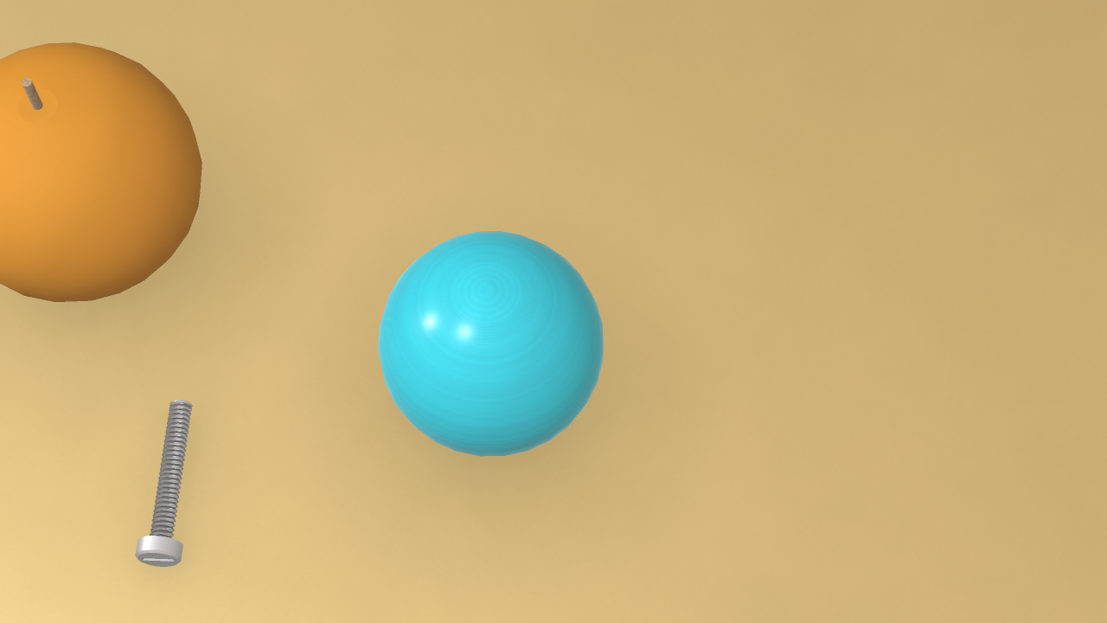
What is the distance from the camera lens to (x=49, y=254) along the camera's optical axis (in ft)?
1.472

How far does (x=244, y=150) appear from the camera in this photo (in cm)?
51.4

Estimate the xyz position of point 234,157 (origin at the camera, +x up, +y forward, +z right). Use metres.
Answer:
(0.044, 0.513, -0.091)

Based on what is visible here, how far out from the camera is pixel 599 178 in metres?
0.508

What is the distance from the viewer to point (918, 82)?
52.2cm

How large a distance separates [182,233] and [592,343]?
0.116 metres

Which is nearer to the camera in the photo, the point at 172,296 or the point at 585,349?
the point at 585,349

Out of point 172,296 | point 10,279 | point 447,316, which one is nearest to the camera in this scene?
point 447,316

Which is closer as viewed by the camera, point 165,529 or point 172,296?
point 165,529

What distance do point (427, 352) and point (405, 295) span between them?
0.018 meters

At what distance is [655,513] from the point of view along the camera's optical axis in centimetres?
46.1

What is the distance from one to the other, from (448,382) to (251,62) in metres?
0.150

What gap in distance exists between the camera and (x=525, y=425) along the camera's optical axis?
43.4 centimetres

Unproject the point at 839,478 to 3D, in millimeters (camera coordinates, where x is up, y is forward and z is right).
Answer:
(-43, 465, 74)

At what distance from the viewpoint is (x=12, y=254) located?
450 mm

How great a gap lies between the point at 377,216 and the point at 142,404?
0.083 m

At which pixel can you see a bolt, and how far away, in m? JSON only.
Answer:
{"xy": [168, 492], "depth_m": 0.457}

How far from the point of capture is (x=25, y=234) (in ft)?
1.461
